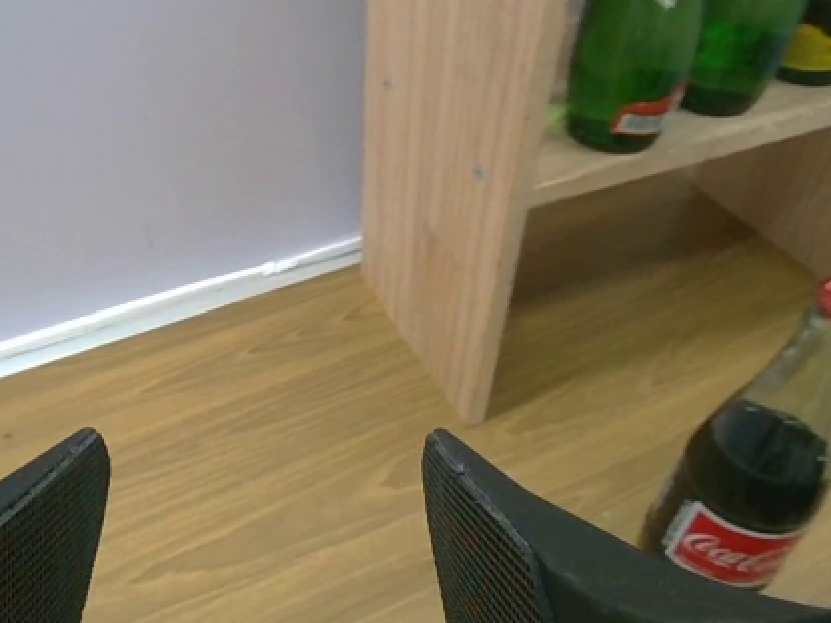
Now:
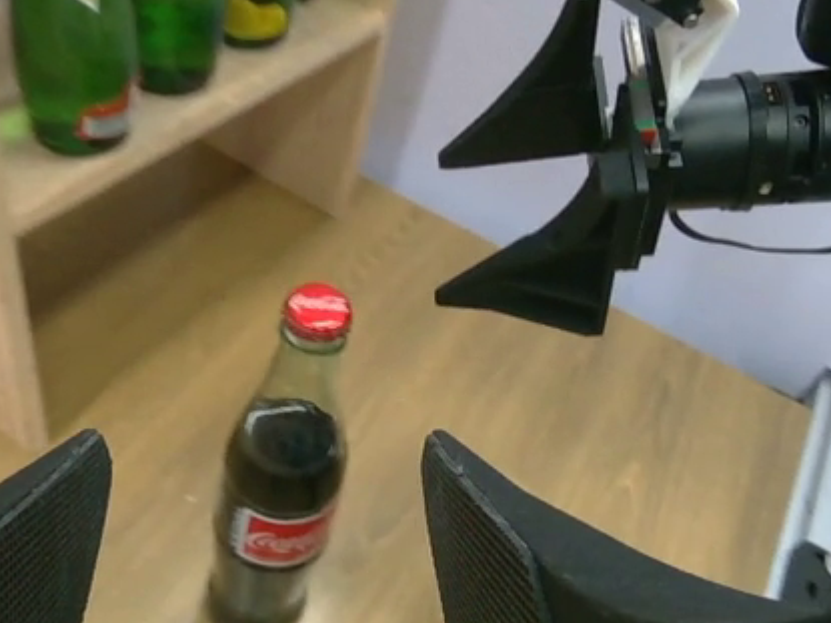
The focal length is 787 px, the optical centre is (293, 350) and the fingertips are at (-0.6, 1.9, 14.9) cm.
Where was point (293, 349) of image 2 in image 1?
[814, 338]
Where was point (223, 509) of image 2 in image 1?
[666, 501]
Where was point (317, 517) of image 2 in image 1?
[778, 538]
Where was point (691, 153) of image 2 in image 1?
out of view
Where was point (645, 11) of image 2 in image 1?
out of view
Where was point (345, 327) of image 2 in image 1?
out of view
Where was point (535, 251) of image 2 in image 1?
out of view
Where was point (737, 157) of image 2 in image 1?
out of view
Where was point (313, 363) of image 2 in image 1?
out of view
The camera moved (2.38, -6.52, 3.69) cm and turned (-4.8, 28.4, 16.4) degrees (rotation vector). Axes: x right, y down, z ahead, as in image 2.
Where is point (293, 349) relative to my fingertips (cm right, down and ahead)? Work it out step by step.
Match in image 1: (814, 338)
Lens distortion: small
Corrected for the turn = (814, 338) rotated by (4.8, -28.4, -16.4) degrees = (342, 205)
Parallax in y = 205 - 349 = -144 px
Pixels from centre = 205 - 350 = -145 px
Depth = (focal length * move down - pixels from centre * move ahead) / parallax = (787 * (-6.52) - (-145) * 3.69) / (-144) = (-5131.24 - (-535.05)) / (-144) = -4596.19 / (-144) = 31.9 cm
Right of the camera = (x - centre x) * depth / focal length = (293 - 293) * 31.9 / 787 = 0.0 cm
Down from the camera = (y - centre y) * depth / focal length = (349 - 350) * 31.9 / 787 = 0.0 cm
From the fingertips = (right, down, depth) - fingertips = (0.0, 0.0, 31.9) - (-0.6, 1.9, 14.9) = (0.6, -1.9, 17.0) cm
Between the fingers? no
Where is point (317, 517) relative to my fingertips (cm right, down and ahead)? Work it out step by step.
Match in image 1: (778, 538)
Lens distortion: small
Corrected for the turn = (778, 538) rotated by (4.8, -28.4, -16.4) degrees = (357, 376)
Parallax in y = 376 - 517 = -141 px
Pixels from centre = 376 - 350 = 26 px
Depth = (focal length * move down - pixels from centre * move ahead) / parallax = (787 * (-6.52) - 26 * 3.69) / (-141) = (-5131.24 - 95.94) / (-141) = -5227.18 / (-141) = 37.1 cm
Right of the camera = (x - centre x) * depth / focal length = (317 - 293) * 37.1 / 787 = 1.1 cm
Down from the camera = (y - centre y) * depth / focal length = (517 - 350) * 37.1 / 787 = 7.9 cm
From the fingertips = (right, down, depth) - fingertips = (1.1, 7.9, 37.1) - (-0.6, 1.9, 14.9) = (1.7, 6.0, 22.2) cm
Between the fingers? no
